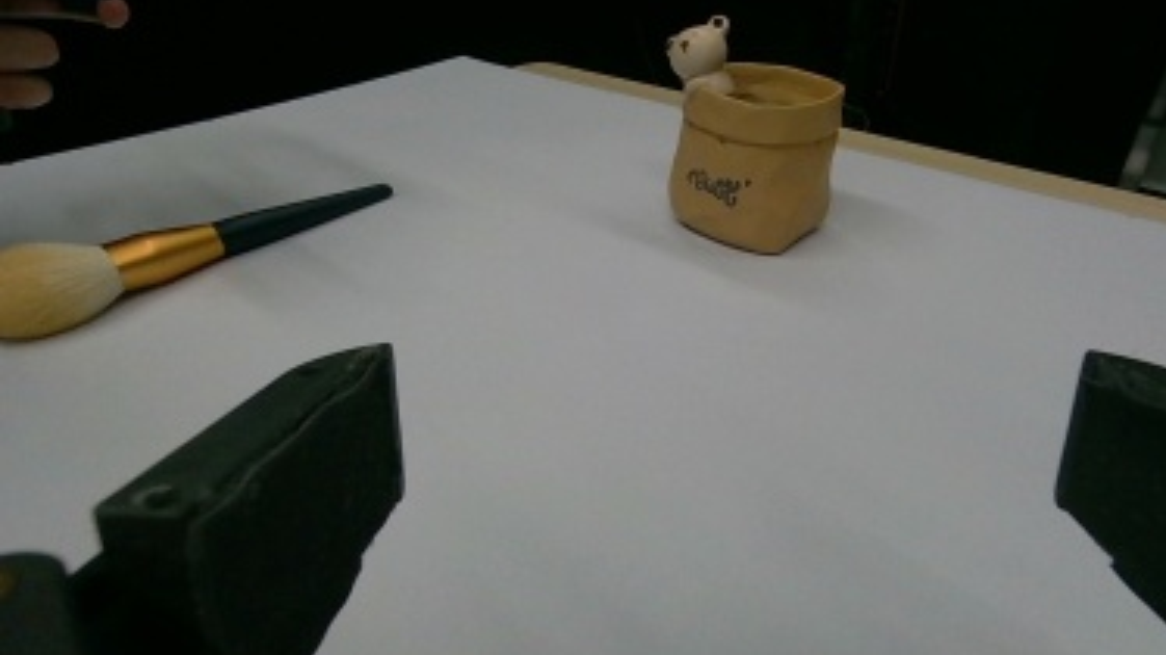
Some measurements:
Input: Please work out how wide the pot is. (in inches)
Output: 3.0 inches
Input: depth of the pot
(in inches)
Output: 12.5 inches
